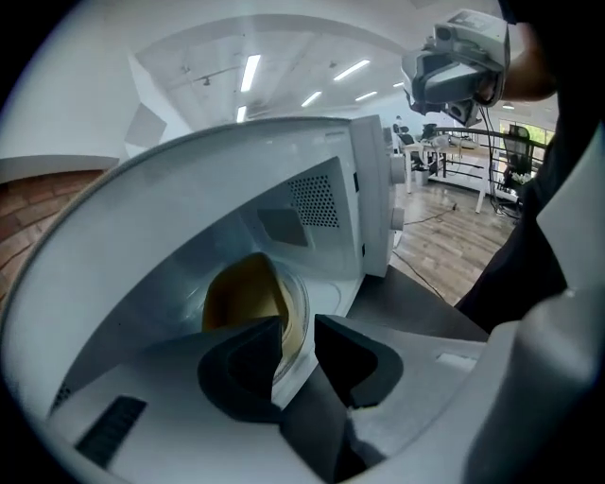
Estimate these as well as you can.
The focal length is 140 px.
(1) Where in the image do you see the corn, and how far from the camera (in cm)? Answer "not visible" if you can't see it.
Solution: not visible
